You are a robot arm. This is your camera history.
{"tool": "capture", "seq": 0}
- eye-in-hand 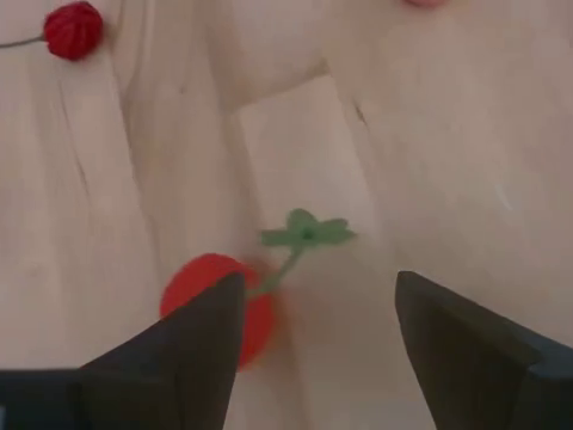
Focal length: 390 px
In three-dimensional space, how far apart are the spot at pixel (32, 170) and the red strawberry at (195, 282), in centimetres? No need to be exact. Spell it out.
twelve centimetres

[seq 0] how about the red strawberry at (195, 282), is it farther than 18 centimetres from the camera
no

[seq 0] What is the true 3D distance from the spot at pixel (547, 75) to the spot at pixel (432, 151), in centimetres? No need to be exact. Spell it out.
four centimetres

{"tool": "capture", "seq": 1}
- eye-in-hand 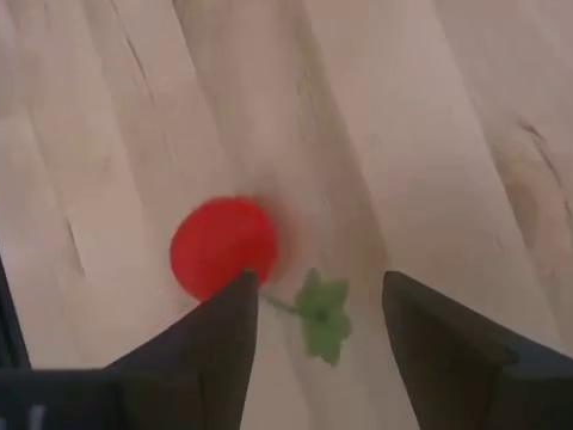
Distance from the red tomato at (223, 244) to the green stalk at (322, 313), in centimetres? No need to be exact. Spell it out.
five centimetres

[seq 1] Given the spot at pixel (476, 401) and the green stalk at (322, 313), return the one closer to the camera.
the spot at pixel (476, 401)

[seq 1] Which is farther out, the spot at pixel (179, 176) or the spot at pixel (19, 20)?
the spot at pixel (19, 20)

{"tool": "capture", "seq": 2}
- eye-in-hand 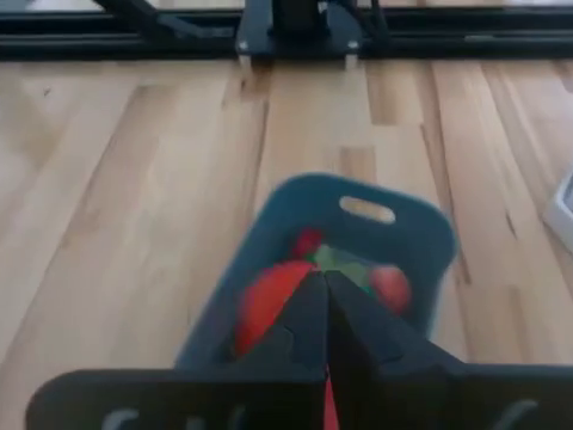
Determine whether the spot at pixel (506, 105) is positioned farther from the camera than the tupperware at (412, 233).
yes

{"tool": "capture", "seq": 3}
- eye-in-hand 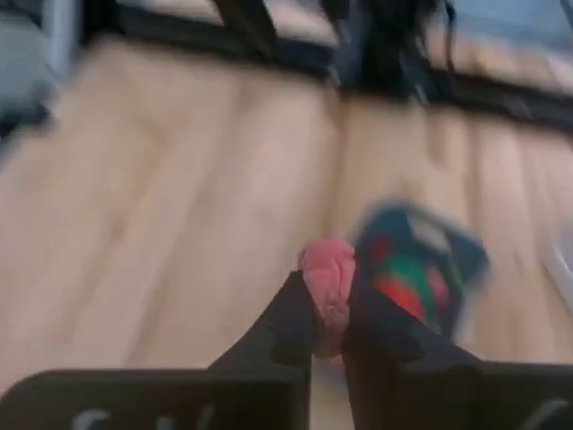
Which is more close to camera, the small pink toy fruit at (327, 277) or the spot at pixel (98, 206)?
the small pink toy fruit at (327, 277)

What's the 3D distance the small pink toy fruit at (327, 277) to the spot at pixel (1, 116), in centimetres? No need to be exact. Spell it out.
forty-six centimetres

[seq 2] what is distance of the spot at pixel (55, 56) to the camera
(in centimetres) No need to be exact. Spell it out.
forty-three centimetres

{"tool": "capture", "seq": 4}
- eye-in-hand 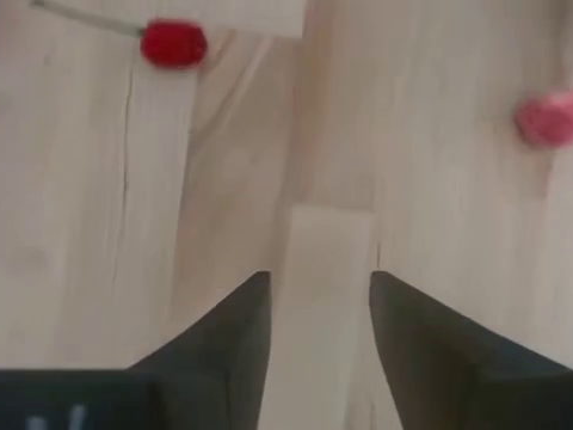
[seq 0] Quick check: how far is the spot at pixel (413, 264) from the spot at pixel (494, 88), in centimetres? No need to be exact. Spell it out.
seven centimetres

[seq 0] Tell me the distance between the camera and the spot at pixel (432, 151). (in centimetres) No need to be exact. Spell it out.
fourteen centimetres

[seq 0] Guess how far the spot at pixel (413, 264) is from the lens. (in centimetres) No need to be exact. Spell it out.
thirteen centimetres

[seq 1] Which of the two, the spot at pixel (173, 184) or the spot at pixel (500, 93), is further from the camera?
the spot at pixel (173, 184)

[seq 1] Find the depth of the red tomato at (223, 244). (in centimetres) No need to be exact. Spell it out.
fourteen centimetres

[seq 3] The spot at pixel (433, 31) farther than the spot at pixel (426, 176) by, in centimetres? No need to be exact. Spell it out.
fifteen centimetres

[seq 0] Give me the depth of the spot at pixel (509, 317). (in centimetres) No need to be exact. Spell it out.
twelve centimetres

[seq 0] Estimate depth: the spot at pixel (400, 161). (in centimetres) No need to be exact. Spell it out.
fourteen centimetres

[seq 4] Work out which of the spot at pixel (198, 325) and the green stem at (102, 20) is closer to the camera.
the spot at pixel (198, 325)

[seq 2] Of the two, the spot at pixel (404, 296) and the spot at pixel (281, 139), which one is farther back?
the spot at pixel (281, 139)

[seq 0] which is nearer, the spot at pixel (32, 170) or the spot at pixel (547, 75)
the spot at pixel (547, 75)

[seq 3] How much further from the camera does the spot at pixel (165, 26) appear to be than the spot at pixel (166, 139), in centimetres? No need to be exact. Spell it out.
nine centimetres

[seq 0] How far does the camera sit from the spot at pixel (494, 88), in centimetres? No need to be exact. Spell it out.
thirteen centimetres

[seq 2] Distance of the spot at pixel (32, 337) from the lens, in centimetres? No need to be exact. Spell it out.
twenty-four centimetres

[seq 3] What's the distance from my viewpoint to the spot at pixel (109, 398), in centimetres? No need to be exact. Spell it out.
four centimetres

